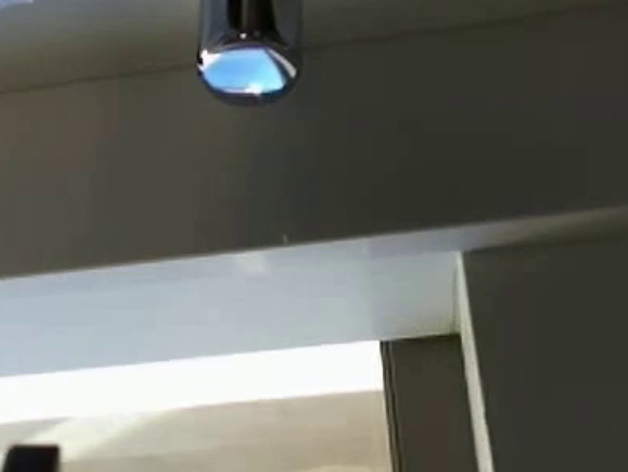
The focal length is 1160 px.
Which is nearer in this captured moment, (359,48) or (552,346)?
(552,346)

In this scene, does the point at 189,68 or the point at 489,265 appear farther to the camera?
the point at 189,68

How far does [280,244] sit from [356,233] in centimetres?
3.1

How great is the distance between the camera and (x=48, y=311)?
1.683 ft

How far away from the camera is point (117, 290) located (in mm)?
501

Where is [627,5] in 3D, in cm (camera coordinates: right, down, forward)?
(13.0, -9.6, 53.0)

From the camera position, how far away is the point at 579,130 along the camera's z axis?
0.499 metres

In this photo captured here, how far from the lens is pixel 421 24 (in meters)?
0.530

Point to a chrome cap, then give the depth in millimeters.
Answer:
(253,13), 453 millimeters

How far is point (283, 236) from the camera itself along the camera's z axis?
0.485 meters

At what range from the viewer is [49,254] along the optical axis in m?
0.490

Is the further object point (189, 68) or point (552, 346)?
point (189, 68)

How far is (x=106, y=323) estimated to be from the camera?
1.726ft

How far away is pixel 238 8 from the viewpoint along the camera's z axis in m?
0.454

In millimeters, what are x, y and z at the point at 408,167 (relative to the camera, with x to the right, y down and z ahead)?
(38, -28, 497)

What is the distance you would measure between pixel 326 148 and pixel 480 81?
0.231ft

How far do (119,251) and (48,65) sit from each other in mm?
100

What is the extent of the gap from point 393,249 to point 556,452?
0.104 meters
